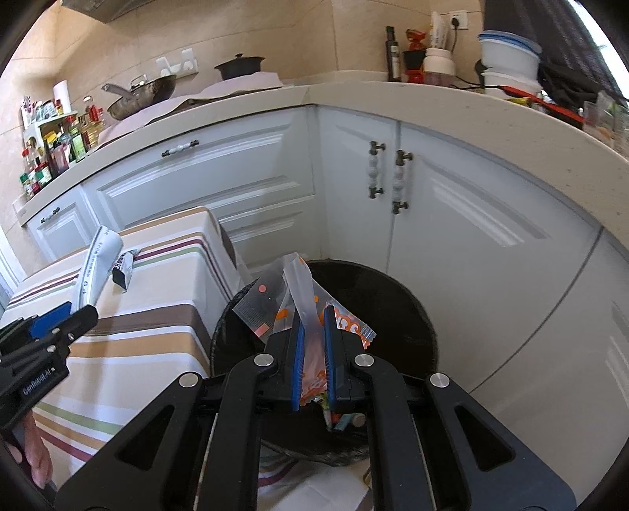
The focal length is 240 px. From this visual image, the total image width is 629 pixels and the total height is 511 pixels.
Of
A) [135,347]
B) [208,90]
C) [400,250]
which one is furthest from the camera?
[208,90]

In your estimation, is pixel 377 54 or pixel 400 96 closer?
pixel 400 96

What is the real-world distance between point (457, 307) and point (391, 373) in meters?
0.35

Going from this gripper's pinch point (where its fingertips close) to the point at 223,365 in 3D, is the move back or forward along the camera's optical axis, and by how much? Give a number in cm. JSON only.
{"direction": "forward", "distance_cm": 11.9}

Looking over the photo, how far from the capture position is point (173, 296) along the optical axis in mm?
239

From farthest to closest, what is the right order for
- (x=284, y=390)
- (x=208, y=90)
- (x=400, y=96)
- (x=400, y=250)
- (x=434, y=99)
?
(x=208, y=90), (x=400, y=250), (x=400, y=96), (x=434, y=99), (x=284, y=390)

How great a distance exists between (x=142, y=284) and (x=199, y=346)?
0.13 meters

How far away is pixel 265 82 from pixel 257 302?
2.540ft

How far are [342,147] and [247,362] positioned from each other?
60.8cm

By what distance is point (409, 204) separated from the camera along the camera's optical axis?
406 millimetres

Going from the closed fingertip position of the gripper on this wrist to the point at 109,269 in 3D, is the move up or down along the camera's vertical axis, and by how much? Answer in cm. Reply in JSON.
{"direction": "up", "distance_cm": 2.1}

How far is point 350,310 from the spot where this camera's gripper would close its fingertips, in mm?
263

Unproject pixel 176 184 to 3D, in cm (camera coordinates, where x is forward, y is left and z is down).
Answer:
(64.2, 43.2, -21.3)

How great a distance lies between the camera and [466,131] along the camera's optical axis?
0.21 m

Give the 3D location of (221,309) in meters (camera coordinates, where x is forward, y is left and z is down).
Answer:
(0.320, 0.133, 0.079)

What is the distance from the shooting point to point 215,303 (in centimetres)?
30.4

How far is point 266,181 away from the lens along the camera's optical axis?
2.462 feet

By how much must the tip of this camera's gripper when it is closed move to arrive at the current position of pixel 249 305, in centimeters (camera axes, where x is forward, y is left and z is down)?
(0.4, 3.9, -0.7)

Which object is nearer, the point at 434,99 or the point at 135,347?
the point at 135,347

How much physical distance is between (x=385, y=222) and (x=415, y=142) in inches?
8.08

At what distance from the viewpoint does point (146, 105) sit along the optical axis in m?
0.60

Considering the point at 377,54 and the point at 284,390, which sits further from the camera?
the point at 377,54

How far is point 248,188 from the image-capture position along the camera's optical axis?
0.74 meters

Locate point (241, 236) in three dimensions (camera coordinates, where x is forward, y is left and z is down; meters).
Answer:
(0.840, 0.265, -0.063)

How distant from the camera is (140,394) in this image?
0.15 m

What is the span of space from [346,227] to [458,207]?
17.94 inches

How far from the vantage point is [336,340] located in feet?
0.30
